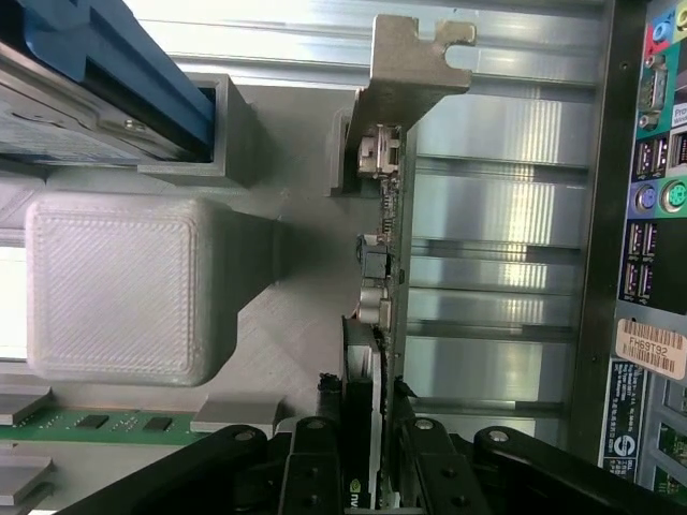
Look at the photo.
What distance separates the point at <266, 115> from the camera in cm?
around 19.5 centimeters
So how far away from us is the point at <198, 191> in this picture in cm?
around 19.5 centimeters
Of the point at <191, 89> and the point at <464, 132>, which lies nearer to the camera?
the point at <191, 89>
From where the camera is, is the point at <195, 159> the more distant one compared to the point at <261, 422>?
no
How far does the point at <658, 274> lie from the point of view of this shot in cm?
around 17.0 centimeters
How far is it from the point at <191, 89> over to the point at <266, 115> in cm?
around 6.3 centimeters
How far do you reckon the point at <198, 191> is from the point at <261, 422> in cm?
around 10.8 centimeters
